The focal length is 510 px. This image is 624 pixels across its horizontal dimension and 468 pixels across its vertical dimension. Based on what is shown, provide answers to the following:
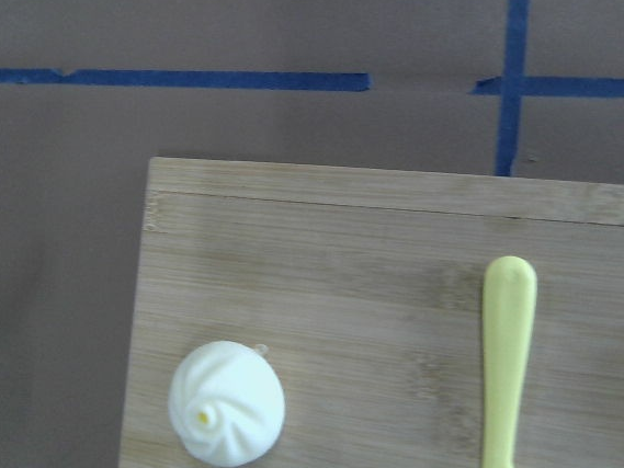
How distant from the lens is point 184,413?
23.8 centimetres

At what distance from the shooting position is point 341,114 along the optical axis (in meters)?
0.28

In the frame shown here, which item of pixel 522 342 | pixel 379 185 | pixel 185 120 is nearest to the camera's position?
pixel 522 342

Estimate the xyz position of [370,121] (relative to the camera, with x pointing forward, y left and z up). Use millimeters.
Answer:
(272, -31, 61)

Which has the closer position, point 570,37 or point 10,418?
point 570,37

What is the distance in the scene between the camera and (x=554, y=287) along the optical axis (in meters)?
0.23

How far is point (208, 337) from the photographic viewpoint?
0.27 m

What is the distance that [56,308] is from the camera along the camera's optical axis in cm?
31.3

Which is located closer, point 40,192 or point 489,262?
point 489,262

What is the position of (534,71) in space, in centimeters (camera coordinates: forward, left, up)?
(25.3, -11.1, 8.1)

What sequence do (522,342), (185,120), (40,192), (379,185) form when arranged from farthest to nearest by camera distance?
(40,192) > (185,120) > (379,185) > (522,342)

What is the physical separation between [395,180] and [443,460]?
137mm

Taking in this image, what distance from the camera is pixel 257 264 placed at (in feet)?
0.88

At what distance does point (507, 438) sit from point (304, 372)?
10.0 cm

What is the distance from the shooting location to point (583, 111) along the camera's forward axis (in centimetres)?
24.6

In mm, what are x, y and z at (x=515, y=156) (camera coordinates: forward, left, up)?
(254, -102, 39)

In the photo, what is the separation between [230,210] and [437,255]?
11.0 cm

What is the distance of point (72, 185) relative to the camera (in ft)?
1.03

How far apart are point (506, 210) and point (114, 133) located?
0.23 metres

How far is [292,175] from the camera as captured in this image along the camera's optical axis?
26.7 centimetres

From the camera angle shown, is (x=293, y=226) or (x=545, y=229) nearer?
(x=545, y=229)

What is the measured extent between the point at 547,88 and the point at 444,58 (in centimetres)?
5.3

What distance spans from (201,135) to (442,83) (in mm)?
138
